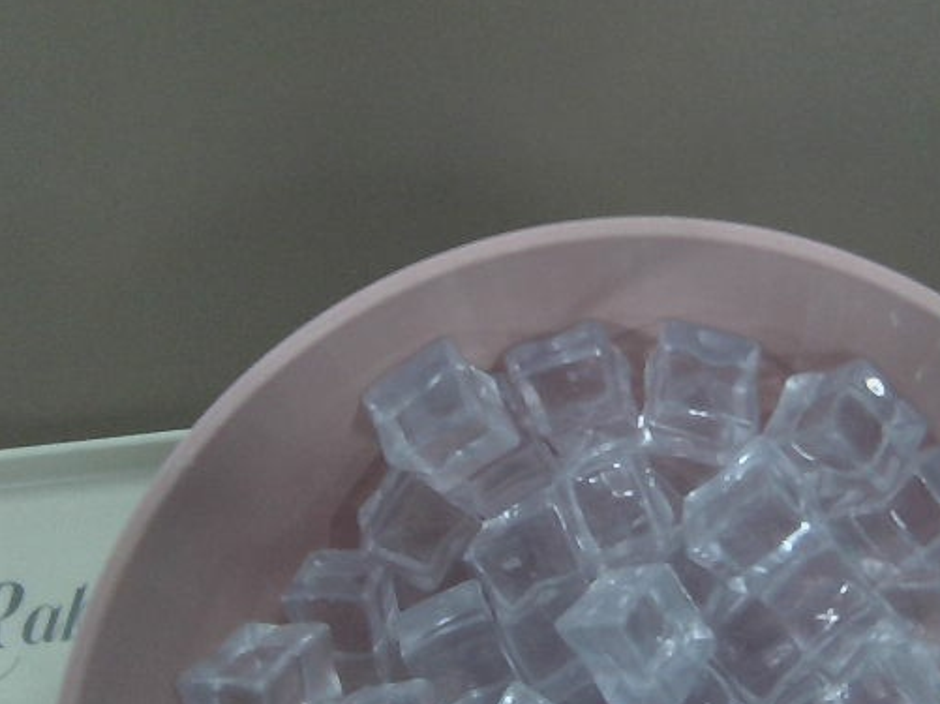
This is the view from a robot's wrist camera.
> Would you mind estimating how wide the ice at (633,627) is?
2.6 centimeters.
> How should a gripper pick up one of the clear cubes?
Choose a cube on top of the pile and grip it gently by two opposite sides, since its smooth surface may slip.
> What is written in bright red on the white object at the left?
The lettering is not red; it is dark grey, and the visible part looks like "Rah".
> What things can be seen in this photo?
A round pink container of clear cubes and part of a white object with dark lettering are on view against a grey-brown background.
